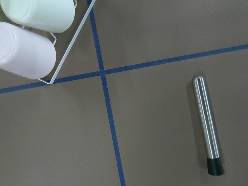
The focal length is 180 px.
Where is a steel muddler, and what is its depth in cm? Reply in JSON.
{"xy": [206, 122], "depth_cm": 38.3}
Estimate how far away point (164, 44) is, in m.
0.390
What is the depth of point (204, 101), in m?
0.381
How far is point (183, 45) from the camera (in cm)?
39.1
